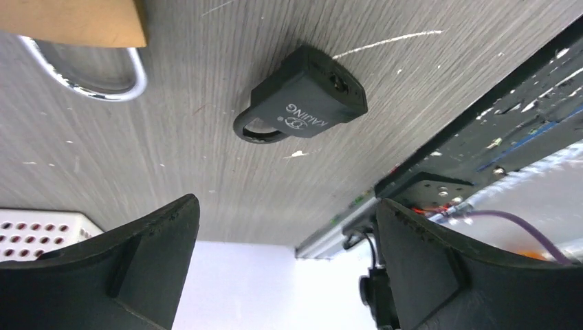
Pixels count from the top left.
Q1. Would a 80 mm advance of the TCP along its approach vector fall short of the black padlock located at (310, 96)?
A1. no

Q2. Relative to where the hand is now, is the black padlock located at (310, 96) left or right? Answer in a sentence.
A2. That's right.

